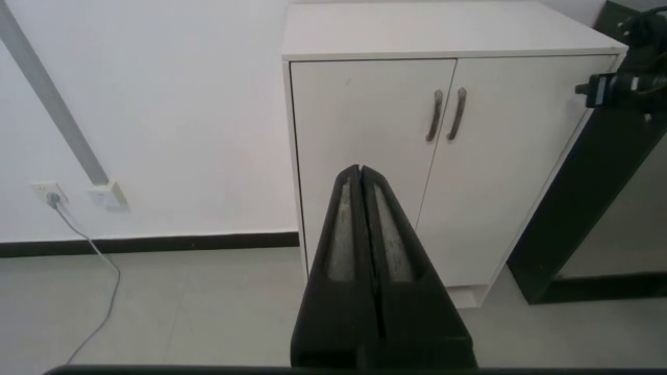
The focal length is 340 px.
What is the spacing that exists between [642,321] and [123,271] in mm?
1558

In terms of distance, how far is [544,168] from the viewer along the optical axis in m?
0.63

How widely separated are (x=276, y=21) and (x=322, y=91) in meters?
0.29

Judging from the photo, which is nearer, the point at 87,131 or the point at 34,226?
the point at 87,131

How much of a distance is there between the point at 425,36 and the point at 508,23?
172 millimetres

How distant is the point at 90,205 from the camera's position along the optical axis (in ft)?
3.23

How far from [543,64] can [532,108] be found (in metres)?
0.07

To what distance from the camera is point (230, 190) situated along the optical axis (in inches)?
38.24

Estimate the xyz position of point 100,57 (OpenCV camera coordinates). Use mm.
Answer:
(-482, -282, 713)

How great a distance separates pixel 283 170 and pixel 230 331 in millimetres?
465

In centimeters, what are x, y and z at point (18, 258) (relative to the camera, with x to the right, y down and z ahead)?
(-101.7, 21.6, 111.2)

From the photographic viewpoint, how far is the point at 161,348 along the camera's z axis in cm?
90.6

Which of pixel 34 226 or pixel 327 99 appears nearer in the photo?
pixel 327 99

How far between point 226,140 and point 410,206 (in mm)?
482

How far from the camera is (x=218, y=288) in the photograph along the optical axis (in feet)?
3.39

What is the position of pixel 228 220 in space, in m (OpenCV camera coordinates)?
(-0.313, 0.085, 1.049)

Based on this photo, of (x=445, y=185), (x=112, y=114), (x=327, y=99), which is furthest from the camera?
(x=112, y=114)

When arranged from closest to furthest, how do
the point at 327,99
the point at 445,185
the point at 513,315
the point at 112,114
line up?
1. the point at 327,99
2. the point at 445,185
3. the point at 112,114
4. the point at 513,315

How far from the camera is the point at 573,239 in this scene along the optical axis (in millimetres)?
793

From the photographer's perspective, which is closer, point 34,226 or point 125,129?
point 125,129

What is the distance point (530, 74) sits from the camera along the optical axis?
0.50 m

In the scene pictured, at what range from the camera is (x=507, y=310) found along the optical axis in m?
0.99

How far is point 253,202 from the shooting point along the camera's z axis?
1.01 m
